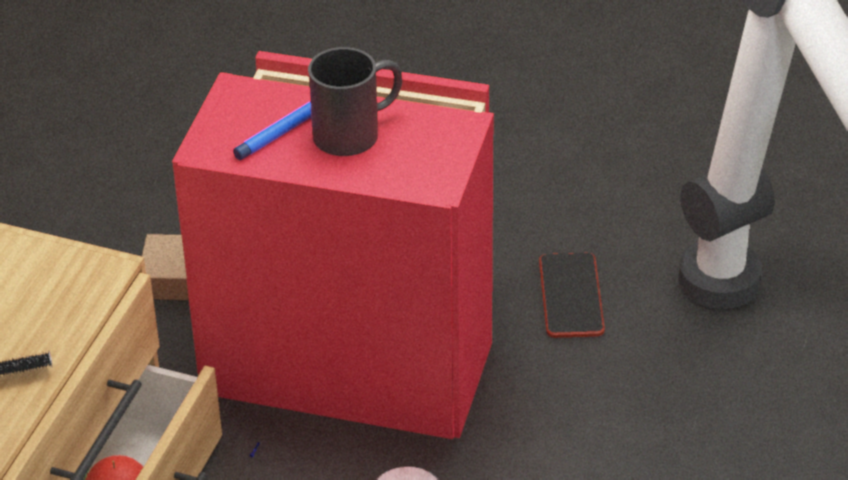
1. Any idea how far the mug at pixel (347, 99) is from the point at (589, 254)?
[a] 0.55m [b] 0.33m [c] 0.19m
[a] 0.55m
2. Check: the point at (155, 292) nearer than 5.9m to camera?
[a] No [b] Yes
[b] Yes
3. Compute the depth of the phone at pixel (571, 295) in camera coordinates.
[a] 2.73m [b] 1.39m
[a] 2.73m
